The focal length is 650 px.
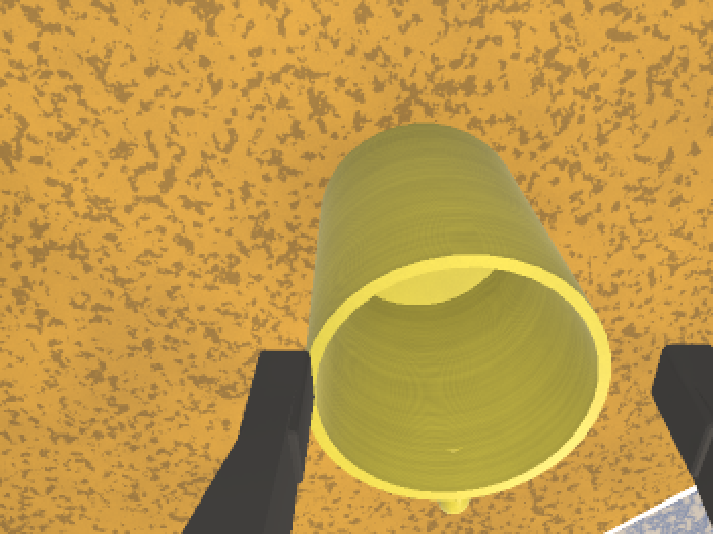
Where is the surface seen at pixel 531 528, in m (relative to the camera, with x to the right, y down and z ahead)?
(0.088, 0.131, 0.314)

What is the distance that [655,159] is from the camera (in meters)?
0.223

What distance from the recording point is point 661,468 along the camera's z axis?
29.5 cm

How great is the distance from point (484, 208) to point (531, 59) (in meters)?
0.078

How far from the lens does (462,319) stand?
0.231 meters

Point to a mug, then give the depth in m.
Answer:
[451, 338], 0.224 m

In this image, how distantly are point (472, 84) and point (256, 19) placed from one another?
7.1 centimetres

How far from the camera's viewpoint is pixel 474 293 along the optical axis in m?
0.239

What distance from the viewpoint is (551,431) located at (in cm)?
16.4

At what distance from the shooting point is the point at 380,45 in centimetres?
20.5

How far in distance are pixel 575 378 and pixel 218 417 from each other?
16.6cm

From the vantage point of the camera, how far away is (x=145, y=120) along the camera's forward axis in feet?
0.712

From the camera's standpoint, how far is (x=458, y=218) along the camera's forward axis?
0.486ft

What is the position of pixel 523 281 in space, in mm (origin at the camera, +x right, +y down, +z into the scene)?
(56, 5, 212)
